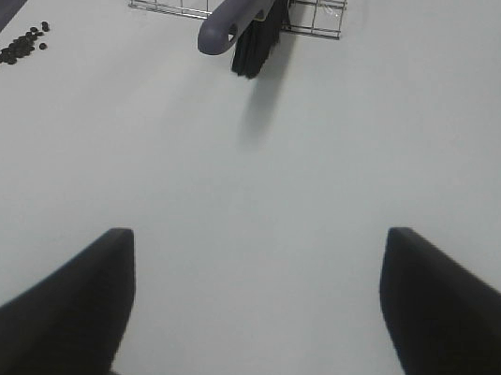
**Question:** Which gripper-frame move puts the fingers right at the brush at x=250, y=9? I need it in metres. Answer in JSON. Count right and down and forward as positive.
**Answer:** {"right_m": 0.000, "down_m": -0.028, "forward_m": 0.363}

